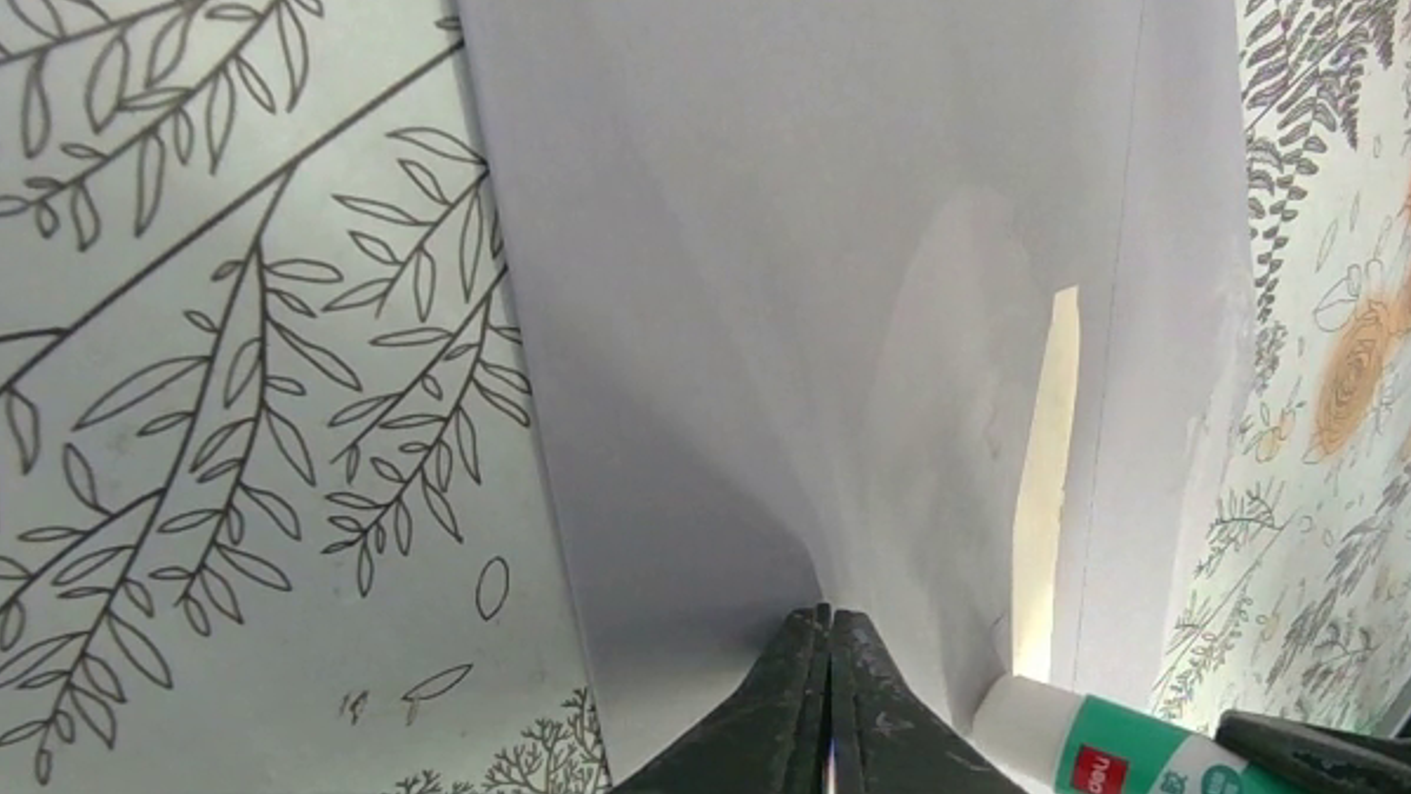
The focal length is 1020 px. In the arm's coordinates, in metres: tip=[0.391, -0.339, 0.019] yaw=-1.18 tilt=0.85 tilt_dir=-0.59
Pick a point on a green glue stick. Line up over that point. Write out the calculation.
Green glue stick: at (1120, 762)
Where the gripper would land: (803, 616)
Offset right in the image ≈ 0.045 m
Offset up in the image ≈ -0.035 m
Image right, in the arm's axes = (cos(yaw), sin(yaw)) = (cos(-1.18), sin(-1.18)) = (0.381, -0.925)
Image up, in the arm's axes = (-sin(yaw), cos(yaw)) = (0.925, 0.381)
Move = offset right × image right + offset up × image up = 0.045 × (0.381, -0.925) + (-0.035) × (0.925, 0.381) = (-0.015, -0.055) m
Goal = tip + move = (0.391, -0.339) + (-0.015, -0.055) = (0.376, -0.394) m
Length of the move = √((-0.015)² + (-0.055)²) = 0.057 m
Lined up before the move (within 0.02 m)? 0.057 ≥ 0.02, so no
